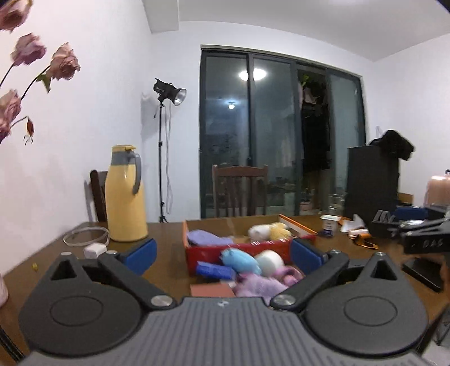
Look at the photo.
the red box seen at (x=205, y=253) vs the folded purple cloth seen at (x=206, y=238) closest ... red box
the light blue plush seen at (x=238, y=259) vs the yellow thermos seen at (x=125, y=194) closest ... light blue plush
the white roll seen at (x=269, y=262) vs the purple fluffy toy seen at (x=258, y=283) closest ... purple fluffy toy
